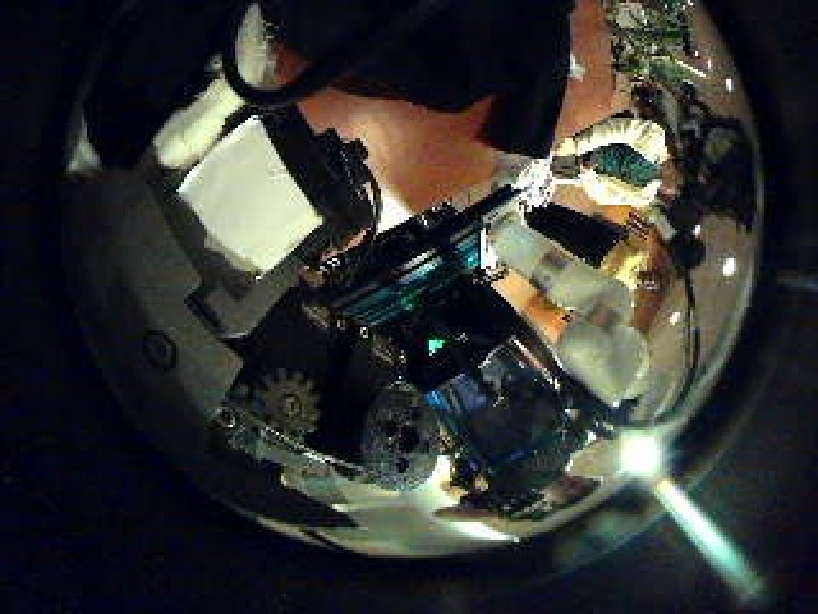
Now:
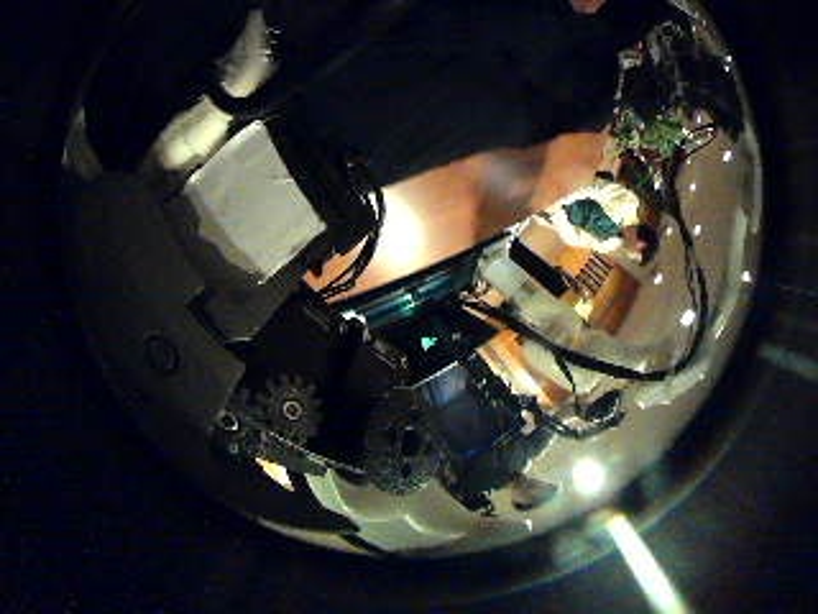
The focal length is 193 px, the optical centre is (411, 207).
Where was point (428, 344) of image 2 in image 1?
[436, 346]
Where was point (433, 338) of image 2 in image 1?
[440, 341]
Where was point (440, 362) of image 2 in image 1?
[446, 369]
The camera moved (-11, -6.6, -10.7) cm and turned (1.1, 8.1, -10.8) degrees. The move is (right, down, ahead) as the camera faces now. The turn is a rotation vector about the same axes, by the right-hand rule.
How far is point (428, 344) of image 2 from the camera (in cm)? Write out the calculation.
Same point in image 1: (436, 346)
Lens distortion: too large to triangulate
Estimated depth: about 48.8 cm
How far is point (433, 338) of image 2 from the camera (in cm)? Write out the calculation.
Same point in image 1: (440, 341)
Lens distortion: too large to triangulate
Estimated depth: about 50.6 cm
